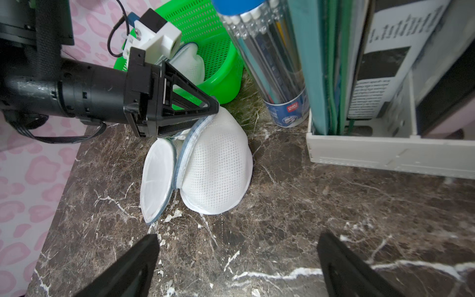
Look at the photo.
> From the wrist camera view, how far is the laundry bag located at (216,164) from the fingertips? Answer in metres.
Roughly 0.155 m.
